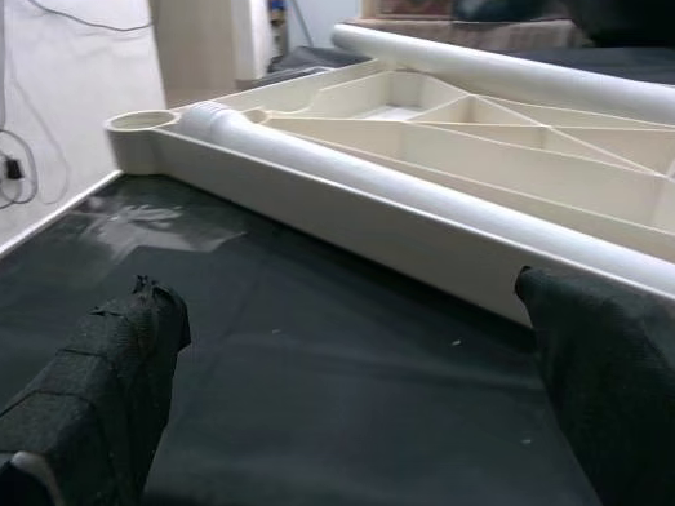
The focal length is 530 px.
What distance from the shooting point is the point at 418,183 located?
0.767 feet

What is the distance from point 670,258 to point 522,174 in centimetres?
10.0

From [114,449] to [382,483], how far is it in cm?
10.3

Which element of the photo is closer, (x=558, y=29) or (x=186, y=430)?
(x=186, y=430)

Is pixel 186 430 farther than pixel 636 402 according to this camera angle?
Yes

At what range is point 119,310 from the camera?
0.268 ft

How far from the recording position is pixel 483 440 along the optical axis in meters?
0.167

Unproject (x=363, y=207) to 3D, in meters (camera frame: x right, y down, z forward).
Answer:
(0.012, -0.020, 0.231)

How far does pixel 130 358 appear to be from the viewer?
0.076m

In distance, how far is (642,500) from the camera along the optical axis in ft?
0.233

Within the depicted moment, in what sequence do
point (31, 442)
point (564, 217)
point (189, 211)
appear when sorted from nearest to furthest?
1. point (31, 442)
2. point (564, 217)
3. point (189, 211)

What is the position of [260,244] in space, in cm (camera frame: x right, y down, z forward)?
(-4.0, -0.4, 27.4)

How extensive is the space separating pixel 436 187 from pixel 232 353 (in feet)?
0.362

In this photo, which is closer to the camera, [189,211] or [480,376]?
[480,376]

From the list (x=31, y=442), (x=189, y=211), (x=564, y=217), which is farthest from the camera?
(x=189, y=211)

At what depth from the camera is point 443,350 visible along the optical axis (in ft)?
0.667

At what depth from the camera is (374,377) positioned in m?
0.191

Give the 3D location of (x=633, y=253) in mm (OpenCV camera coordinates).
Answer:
(103, 0, 186)

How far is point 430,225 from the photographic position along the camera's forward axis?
210 millimetres

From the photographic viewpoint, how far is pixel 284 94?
0.434m

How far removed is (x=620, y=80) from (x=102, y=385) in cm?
40.0

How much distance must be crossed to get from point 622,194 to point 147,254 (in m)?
0.241

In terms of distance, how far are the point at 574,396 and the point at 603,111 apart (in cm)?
34.1
